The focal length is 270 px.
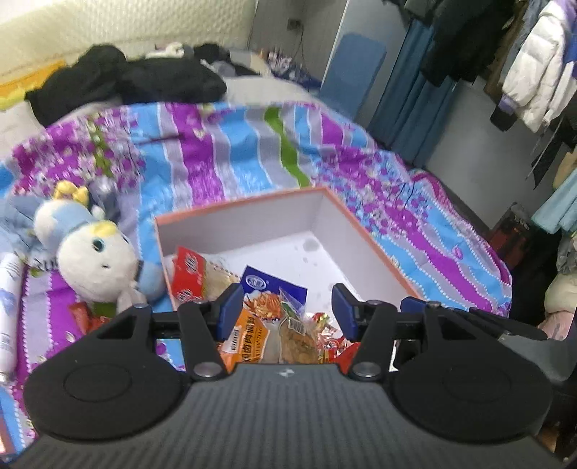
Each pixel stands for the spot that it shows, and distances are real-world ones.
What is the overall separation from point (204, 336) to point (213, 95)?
2.711 feet

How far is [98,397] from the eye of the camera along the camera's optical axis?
0.040m

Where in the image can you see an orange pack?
[249, 332]

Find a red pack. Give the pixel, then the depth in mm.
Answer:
(186,271), 331 mm

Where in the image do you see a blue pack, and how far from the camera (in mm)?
(269, 285), 393 mm

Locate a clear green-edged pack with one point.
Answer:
(298,339)

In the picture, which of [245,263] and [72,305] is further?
[245,263]

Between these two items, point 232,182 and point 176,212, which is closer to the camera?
point 176,212

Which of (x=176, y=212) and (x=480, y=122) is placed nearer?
(x=176, y=212)

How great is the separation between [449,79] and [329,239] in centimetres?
193.3

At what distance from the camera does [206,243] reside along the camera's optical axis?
0.446 meters

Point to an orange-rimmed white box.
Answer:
[355,224]

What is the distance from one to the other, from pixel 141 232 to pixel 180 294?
0.227 metres

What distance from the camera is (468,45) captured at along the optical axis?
0.815 metres

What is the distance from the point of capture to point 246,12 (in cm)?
140.2

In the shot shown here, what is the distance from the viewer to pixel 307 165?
2.416 ft

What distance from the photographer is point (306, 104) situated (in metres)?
0.782

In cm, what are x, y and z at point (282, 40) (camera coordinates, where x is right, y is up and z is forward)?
(-4.1, 142.5, 171.5)

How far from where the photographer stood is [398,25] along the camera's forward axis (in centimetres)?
156.0

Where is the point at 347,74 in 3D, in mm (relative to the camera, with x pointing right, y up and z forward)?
(385, 982, 1522)

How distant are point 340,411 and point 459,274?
0.683 metres

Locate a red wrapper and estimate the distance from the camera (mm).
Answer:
(81, 312), 310 mm

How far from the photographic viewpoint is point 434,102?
5.832 ft
